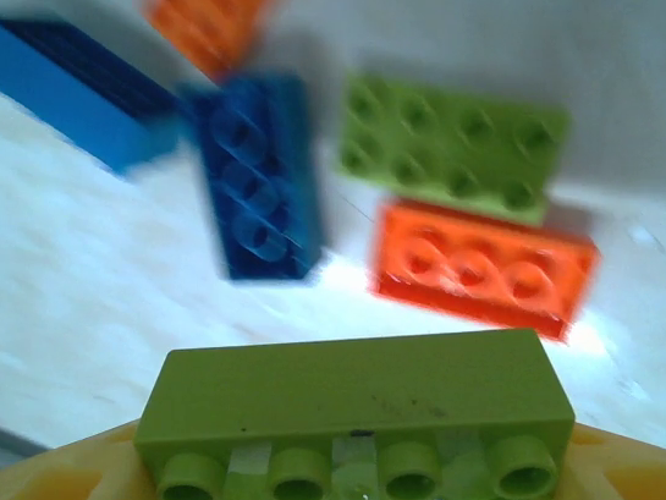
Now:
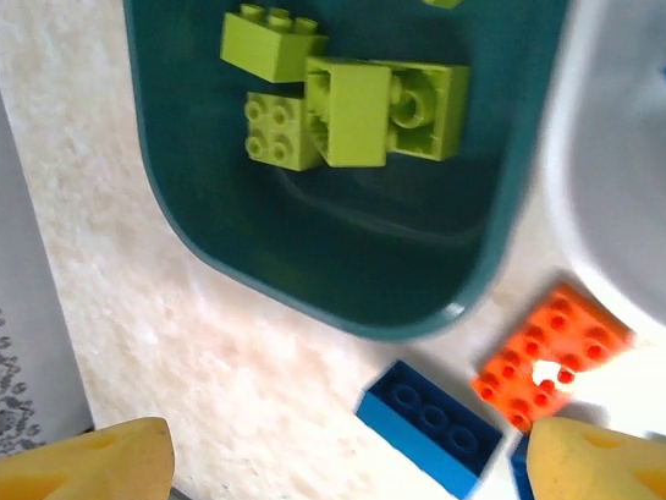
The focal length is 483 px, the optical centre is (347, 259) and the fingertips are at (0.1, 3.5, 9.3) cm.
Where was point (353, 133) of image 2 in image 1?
out of view
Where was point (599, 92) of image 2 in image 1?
out of view
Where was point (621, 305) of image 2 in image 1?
out of view
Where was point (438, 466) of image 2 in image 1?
[91, 126]
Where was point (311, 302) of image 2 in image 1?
out of view
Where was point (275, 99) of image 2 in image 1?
out of view
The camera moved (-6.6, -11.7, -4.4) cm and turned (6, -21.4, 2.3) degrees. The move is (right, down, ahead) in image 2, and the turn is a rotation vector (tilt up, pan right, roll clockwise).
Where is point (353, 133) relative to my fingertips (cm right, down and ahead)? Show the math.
Same point in image 1: out of view, so can't triangulate
Estimated depth ≈ 15.5 cm
Right of the camera = (x - centre x) * depth / focal length = (353 - 347) * 15.5 / 483 = 0.2 cm
Down from the camera = (y - centre y) * depth / focal length = (133 - 259) * 15.5 / 483 = -4.0 cm
From the fingertips = (right, down, depth) - fingertips = (0.2, -4.0, 15.5) - (0.1, 3.5, 9.3) = (0.1, -7.5, 6.2) cm
Is that point where the fingertips would close? no
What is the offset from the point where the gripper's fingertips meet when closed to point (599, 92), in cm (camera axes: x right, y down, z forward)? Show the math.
Same point in image 1: out of view, so can't triangulate
Estimated depth ≈ 11.8 cm
Right of the camera = (x - centre x) * depth / focal length = (599 - 347) * 11.8 / 483 = 6.2 cm
Down from the camera = (y - centre y) * depth / focal length = (92 - 259) * 11.8 / 483 = -4.1 cm
From the fingertips = (right, down, depth) - fingertips = (6.2, -4.1, 11.8) - (0.1, 3.5, 9.3) = (6.1, -7.6, 2.5) cm
Is that point where the fingertips would close? no
